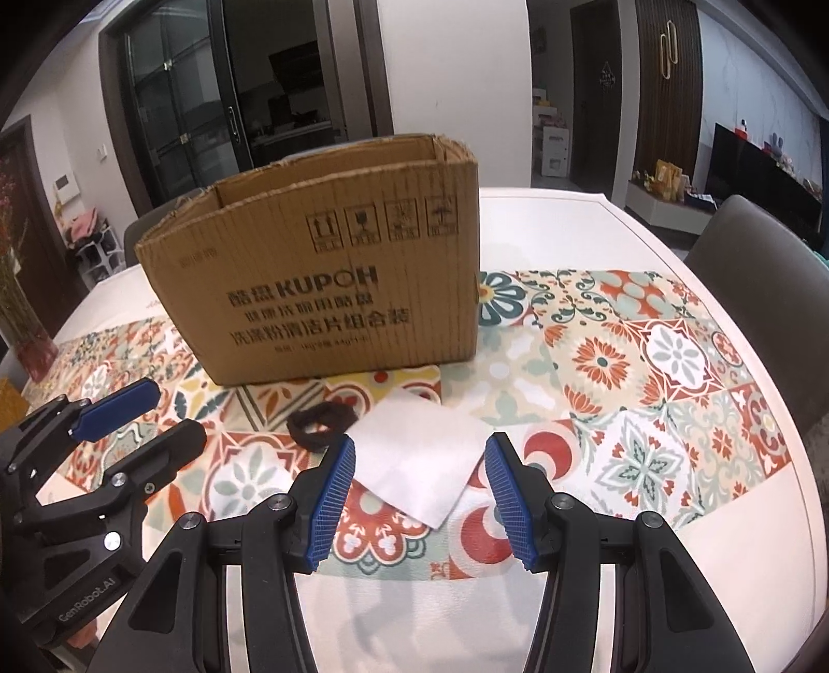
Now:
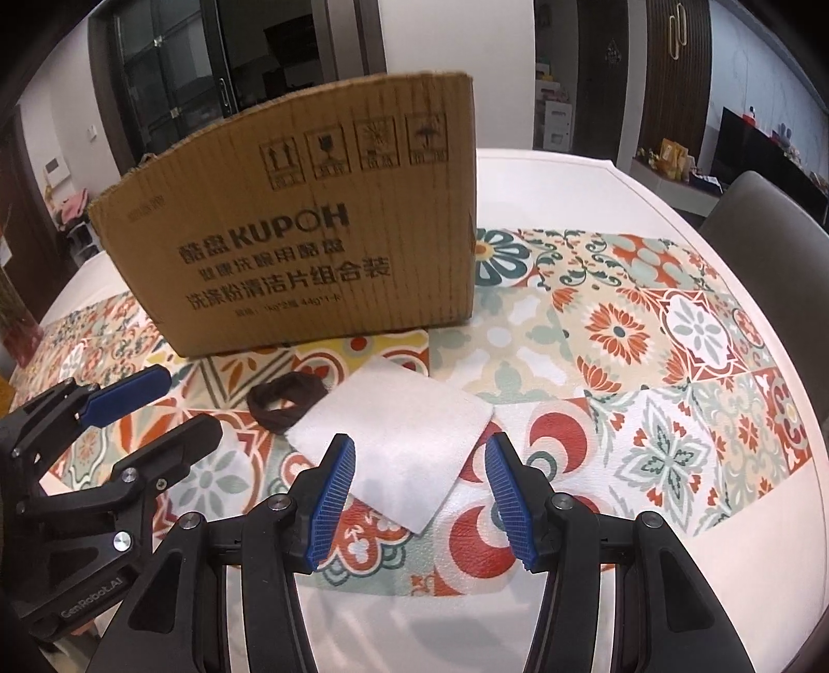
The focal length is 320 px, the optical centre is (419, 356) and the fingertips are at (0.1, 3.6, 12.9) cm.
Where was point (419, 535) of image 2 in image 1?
[436, 530]
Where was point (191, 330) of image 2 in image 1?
[231, 362]
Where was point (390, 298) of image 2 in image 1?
[409, 340]
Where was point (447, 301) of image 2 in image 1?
[455, 342]
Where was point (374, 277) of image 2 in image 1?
[397, 323]
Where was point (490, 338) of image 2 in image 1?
[491, 372]
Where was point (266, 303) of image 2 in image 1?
[303, 342]
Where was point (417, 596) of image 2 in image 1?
[436, 580]
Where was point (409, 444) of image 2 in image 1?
[425, 458]
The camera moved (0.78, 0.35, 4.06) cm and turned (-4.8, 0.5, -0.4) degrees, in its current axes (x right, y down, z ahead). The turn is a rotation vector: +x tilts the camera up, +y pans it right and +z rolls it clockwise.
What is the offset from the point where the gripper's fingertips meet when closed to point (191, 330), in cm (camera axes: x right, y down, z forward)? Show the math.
Same point in image 1: (231, 362)
Lens distortion: too large to triangulate
Depth ~ 18.4 cm
Right of the camera ~ -16.2 cm
Down from the camera ~ -1.9 cm
Offset = (right, down, depth) - fingertips = (-16.2, -1.9, 18.4) - (0.1, 3.6, 12.9) = (-16.3, -5.5, 5.5) cm
Would the fingertips close on that exact spot? no
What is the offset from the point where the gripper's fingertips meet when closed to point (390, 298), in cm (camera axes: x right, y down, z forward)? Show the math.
Same point in image 1: (409, 340)
Lens distortion: small
With the camera's turn undone = (409, 340) rotated by (4.8, -0.5, 0.4) degrees = (406, 313)
Disparity in x = 406 - 390 = 16 px
Pixels from centre = 406 - 419 = -13 px
Depth = (focal length * move right - pixels from centre * move ahead) / disparity = (320 * 0.78 - (-13) * 4.06) / 16 = (249.6 - (-52.78)) / 16 = 302.38 / 16 = 18.9 cm
Right of the camera = (x - centre x) * depth / focal length = (390 - 419) * 18.9 / 320 = -1.7 cm
Down from the camera = (y - centre y) * depth / focal length = (298 - 356) * 18.9 / 320 = -3.4 cm
Offset = (right, down, depth) - fingertips = (-1.7, -3.4, 18.9) - (0.1, 3.6, 12.9) = (-1.8, -7.0, 6.0) cm
Would the fingertips close on that exact spot? no
